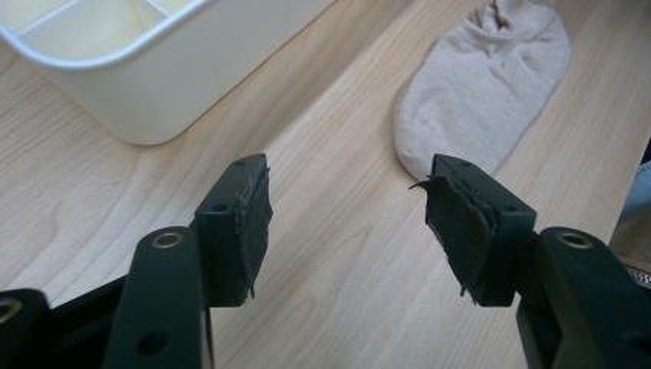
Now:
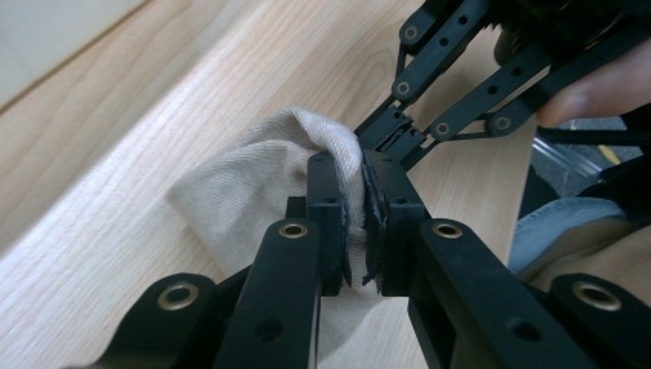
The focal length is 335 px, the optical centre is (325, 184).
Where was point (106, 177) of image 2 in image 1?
[371, 58]
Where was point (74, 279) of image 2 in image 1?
[360, 107]
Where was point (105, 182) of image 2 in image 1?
[370, 60]
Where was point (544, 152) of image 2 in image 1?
out of view
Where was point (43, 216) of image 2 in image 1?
[342, 73]
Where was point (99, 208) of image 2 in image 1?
[369, 73]
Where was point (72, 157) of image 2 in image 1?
[352, 45]
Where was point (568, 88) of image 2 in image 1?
out of view
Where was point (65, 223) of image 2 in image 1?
[353, 78]
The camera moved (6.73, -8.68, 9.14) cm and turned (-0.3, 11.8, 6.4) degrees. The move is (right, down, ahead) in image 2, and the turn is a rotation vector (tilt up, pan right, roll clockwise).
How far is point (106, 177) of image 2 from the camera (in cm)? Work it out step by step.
In image 1: (371, 58)
Lens distortion: small
With the camera's turn undone = (371, 58) rotated by (0.3, -11.8, -6.4) degrees = (287, 56)
Disparity in x = 287 - 106 = 181 px
Pixels from centre = 287 - 325 = -38 px
Depth = (focal length · move right - pixels from centre · move ahead) / disparity = (335 · 6.73 - (-38) · 9.14) / 181 = (2254.55 - (-347.32)) / 181 = 2601.87 / 181 = 14.4 cm
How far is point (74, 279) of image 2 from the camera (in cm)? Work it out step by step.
In image 1: (360, 107)
Lens distortion: small
With the camera's turn undone = (360, 107) rotated by (0.3, -11.8, -6.4) degrees = (282, 105)
Disparity in x = 282 - 74 = 208 px
Pixels from centre = 282 - 325 = -43 px
Depth = (focal length · move right - pixels from centre · move ahead) / disparity = (335 · 6.73 - (-43) · 9.14) / 208 = (2254.55 - (-393.02)) / 208 = 2647.57 / 208 = 12.7 cm
